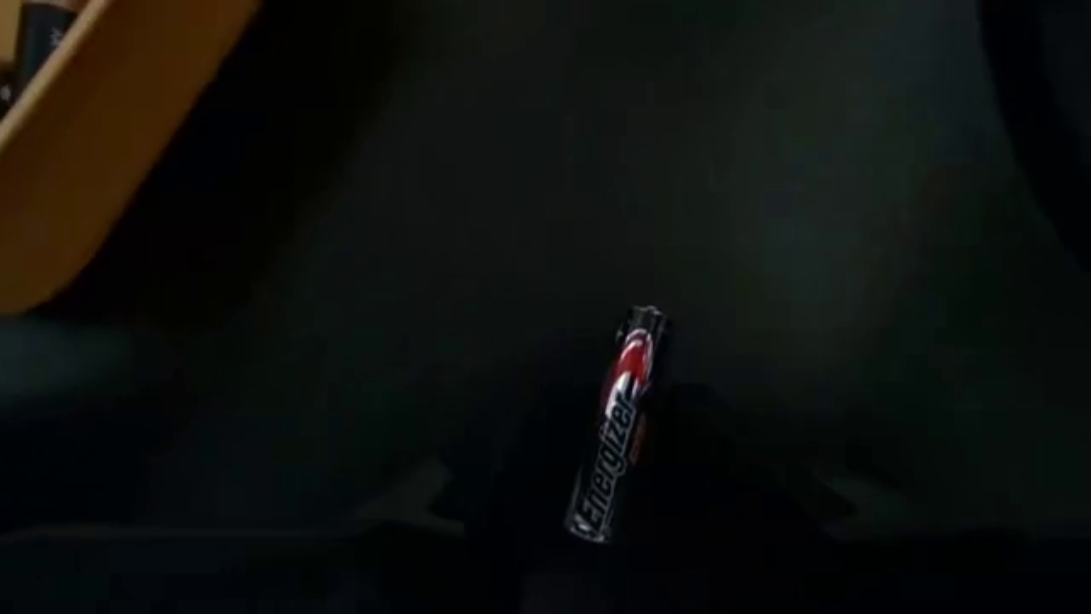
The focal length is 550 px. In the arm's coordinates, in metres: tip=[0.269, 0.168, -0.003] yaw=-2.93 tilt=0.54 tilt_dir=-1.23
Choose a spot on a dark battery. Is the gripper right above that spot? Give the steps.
Dark battery: pixel (604, 478)
Where the gripper would land: (600, 408)
Gap right in the picture ~ 0.000 m
Gap up in the picture ~ -0.012 m
Picture right, in the arm's axes = (cos(yaw), sin(yaw)) = (cos(-2.93), sin(-2.93)) = (-0.978, -0.210)
Picture up, in the arm's axes = (-sin(yaw), cos(yaw)) = (0.210, -0.978)
Move = gap right * picture right + gap up * picture up = 0.000 * (-0.978, -0.210) + (-0.012) * (0.210, -0.978) = (-0.003, 0.012) m
Target = tip + move = (0.269, 0.168) + (-0.003, 0.012) = (0.266, 0.180) m
Length of the move = sqrt((-0.003)**2 + 0.012**2) = 0.012 m
Lined up (within 0.02 m)? 0.012 < 0.02, so yes
